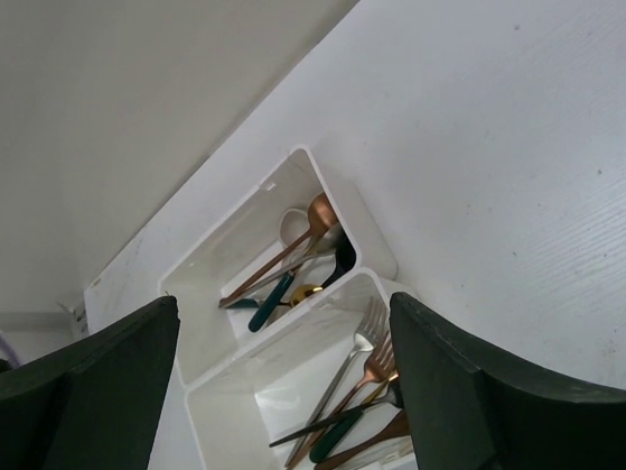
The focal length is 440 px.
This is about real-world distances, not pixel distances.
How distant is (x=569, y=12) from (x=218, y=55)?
14.06 inches

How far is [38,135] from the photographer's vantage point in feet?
1.70

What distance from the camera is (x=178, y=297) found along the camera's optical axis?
53.5cm

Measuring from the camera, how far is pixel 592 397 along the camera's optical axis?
61 millimetres

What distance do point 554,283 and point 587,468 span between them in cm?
33.7

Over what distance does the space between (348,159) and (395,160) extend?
0.06 meters

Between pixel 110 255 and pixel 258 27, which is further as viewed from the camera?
pixel 110 255

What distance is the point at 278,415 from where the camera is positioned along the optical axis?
0.49m

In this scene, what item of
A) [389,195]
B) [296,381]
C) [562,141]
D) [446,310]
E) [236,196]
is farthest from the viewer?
[236,196]

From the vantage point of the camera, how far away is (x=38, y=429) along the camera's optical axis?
0.222 ft

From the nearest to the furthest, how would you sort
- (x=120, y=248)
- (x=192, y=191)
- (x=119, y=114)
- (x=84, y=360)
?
(x=84, y=360) → (x=119, y=114) → (x=192, y=191) → (x=120, y=248)

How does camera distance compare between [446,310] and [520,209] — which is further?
[446,310]

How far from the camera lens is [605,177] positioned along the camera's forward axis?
0.34 metres

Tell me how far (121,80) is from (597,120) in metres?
0.47

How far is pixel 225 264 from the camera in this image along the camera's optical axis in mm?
547

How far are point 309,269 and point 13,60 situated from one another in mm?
371

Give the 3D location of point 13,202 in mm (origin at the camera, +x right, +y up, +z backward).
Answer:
(-412, 45, -592)

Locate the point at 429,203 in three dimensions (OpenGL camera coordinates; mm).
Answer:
(111, 30, -428)

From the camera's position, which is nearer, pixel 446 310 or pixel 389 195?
pixel 446 310

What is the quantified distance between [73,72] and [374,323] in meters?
0.41

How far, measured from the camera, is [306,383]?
0.48 m

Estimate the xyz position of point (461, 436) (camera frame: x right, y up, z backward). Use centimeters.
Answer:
(2.8, -3.8, -8.4)

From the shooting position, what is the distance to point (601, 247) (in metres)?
0.34
